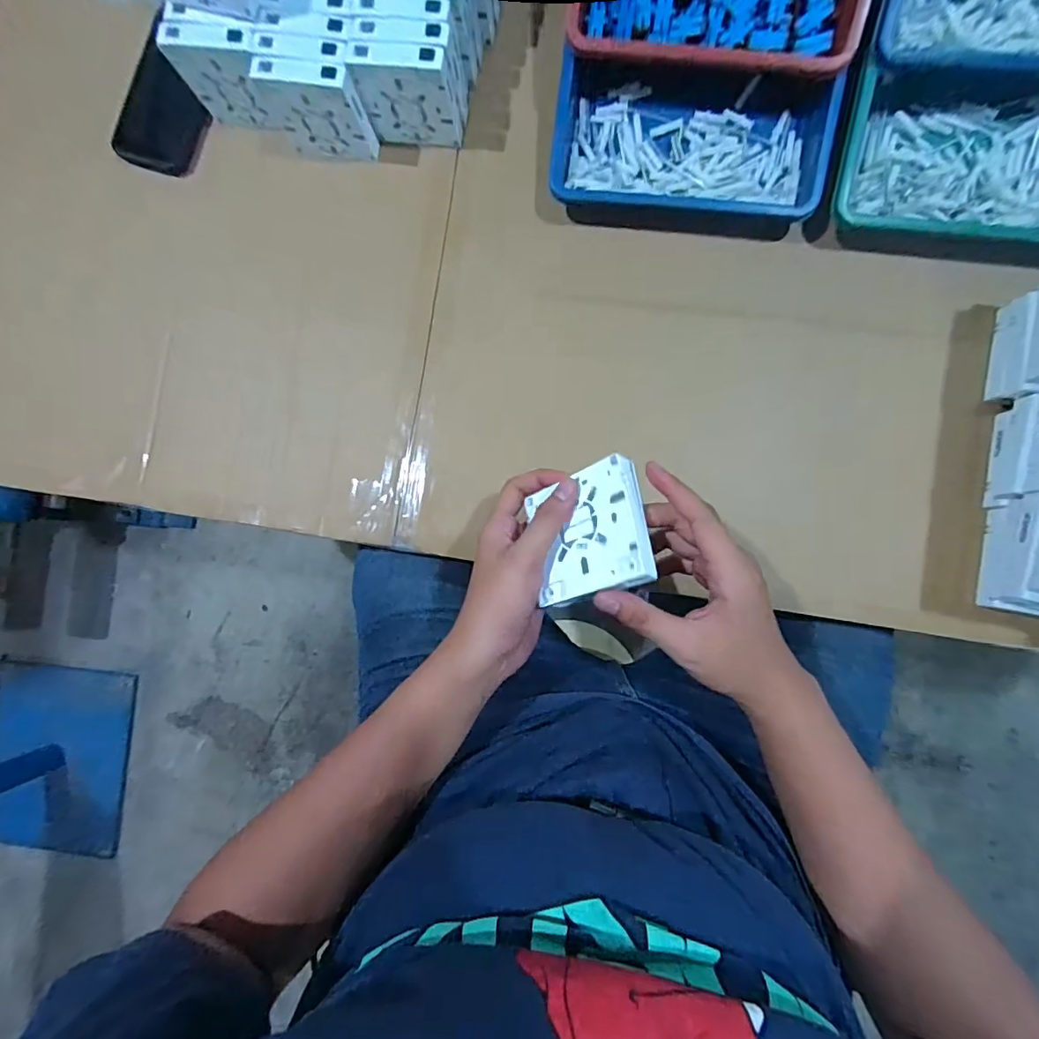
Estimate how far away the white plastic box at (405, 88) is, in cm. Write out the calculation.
Edge pixels: (353, 83), (460, 83)
True span: about 9.9 cm
Apparent span = 460 - 353 = 107 px
Focal length: about 510 px
Depth = focal length * true span / apparent span = 510 * 9.9 / 107 = 47.2 cm
